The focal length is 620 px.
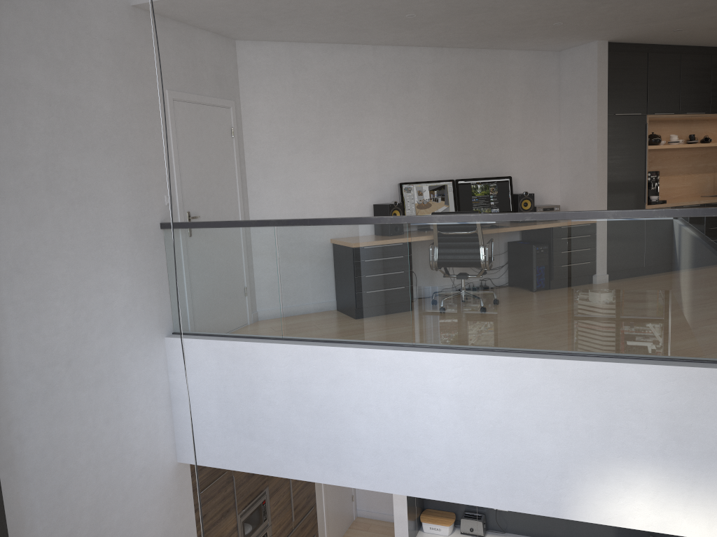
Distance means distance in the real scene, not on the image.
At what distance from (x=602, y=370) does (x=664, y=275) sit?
0.66 m

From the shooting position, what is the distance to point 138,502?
4.64 meters

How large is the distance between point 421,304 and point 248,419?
1.65 metres

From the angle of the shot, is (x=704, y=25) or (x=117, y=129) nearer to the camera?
(x=117, y=129)

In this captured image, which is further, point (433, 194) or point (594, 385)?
point (433, 194)

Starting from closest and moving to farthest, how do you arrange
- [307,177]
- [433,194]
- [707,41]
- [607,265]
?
1. [607,265]
2. [307,177]
3. [433,194]
4. [707,41]

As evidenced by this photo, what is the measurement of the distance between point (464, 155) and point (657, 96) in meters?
2.41

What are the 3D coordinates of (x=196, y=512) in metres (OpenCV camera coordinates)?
(-1.38, 2.09, 5.30)

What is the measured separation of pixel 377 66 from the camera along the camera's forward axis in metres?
6.42

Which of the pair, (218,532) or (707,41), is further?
(707,41)

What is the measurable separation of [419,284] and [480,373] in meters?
0.70

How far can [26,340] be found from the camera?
3740mm

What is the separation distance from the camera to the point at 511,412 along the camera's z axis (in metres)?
3.97

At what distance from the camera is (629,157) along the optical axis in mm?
7142

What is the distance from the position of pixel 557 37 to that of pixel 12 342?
18.9 feet

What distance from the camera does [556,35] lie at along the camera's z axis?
20.9ft

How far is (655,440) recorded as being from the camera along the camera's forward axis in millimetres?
3675

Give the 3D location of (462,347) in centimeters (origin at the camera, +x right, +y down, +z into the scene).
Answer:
(69, 52, 413)

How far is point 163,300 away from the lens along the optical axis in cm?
489

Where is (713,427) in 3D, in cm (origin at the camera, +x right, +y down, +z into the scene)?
(203, 91, 355)

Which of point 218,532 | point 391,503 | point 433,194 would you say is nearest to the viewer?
point 218,532

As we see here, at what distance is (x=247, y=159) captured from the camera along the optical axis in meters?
5.99

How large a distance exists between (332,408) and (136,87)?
277cm
